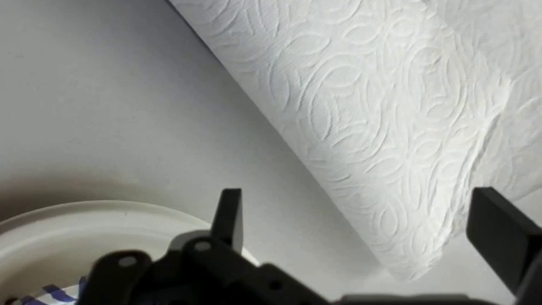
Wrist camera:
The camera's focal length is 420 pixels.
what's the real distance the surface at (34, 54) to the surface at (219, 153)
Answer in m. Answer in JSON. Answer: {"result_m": 0.108}
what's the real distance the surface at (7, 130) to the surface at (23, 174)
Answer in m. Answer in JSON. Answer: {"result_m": 0.025}
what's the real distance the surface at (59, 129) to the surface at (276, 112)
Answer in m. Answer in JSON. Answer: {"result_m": 0.117}
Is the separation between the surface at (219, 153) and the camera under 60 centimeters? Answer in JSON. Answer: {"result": true}
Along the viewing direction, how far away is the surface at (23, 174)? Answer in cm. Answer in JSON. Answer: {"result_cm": 22.9}
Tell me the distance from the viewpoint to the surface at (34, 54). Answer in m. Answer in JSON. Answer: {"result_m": 0.218}
